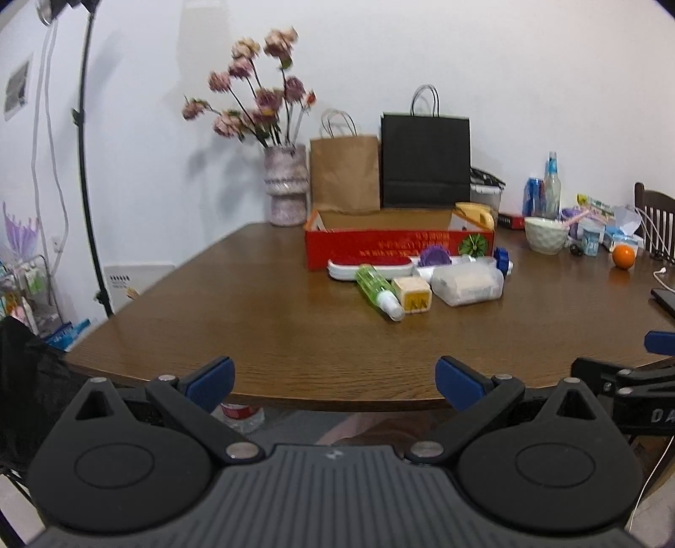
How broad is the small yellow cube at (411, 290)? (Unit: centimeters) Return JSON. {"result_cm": 4.4}
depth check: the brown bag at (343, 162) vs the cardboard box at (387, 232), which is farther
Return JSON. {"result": "brown bag"}
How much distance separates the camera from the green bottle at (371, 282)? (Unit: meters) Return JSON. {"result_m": 0.406}
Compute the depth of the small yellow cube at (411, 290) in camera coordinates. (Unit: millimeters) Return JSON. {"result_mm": 373}
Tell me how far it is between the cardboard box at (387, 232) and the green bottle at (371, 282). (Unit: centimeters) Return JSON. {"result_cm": 13.3}
